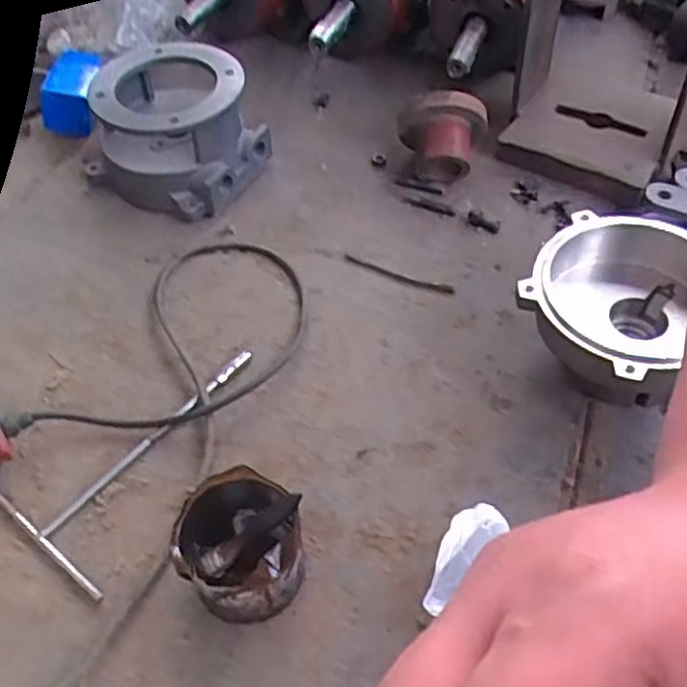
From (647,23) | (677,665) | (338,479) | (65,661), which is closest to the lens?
(677,665)

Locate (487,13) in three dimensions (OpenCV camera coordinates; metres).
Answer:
(0.214, -0.490, 1.079)

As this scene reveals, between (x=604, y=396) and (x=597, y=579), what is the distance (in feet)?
2.11

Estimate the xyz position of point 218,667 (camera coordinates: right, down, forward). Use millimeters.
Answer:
(-104, 270, 605)

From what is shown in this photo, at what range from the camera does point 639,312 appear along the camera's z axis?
0.76 metres

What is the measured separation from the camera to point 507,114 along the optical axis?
101.5 cm

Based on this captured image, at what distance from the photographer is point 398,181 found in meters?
0.99

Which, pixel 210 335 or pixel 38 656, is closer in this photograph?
pixel 38 656

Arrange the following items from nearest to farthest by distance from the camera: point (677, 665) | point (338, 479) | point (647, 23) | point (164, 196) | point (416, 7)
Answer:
point (677, 665) → point (338, 479) → point (164, 196) → point (416, 7) → point (647, 23)

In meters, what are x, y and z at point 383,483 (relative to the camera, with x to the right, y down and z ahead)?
(0.039, 0.136, 0.704)

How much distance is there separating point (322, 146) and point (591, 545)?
3.106ft

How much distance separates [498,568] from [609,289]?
0.66 meters

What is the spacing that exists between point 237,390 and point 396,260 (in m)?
0.26

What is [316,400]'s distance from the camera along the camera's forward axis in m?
0.77

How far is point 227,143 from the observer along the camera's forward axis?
3.109ft

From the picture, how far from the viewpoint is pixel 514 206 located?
3.112 ft

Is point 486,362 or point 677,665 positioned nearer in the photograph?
point 677,665

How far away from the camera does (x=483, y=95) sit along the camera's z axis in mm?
1008

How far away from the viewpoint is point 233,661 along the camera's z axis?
0.61 meters

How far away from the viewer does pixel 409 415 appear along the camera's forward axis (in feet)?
2.45

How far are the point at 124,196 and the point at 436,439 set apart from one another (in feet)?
1.83

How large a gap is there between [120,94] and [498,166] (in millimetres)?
528

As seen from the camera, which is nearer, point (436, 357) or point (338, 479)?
point (338, 479)
